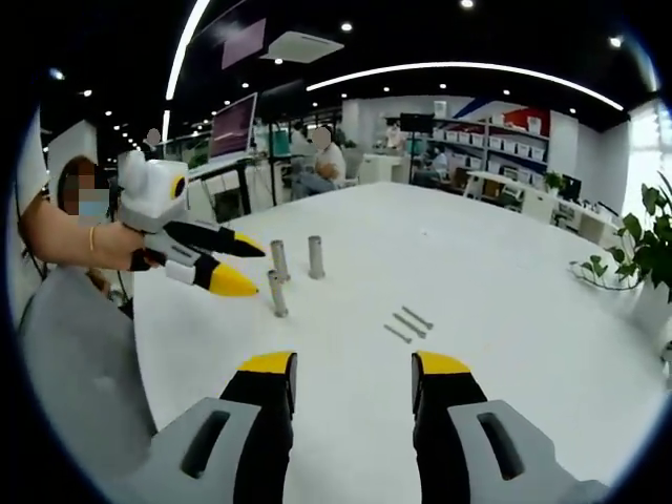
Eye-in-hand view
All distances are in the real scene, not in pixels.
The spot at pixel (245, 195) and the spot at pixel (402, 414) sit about 98.5 cm from each other.
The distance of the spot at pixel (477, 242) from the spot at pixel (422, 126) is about 376.7 cm.
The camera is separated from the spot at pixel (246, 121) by 62.4 cm.
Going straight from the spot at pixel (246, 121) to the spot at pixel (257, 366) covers 81.7 cm.
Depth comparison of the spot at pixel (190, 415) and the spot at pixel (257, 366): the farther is the spot at pixel (257, 366).
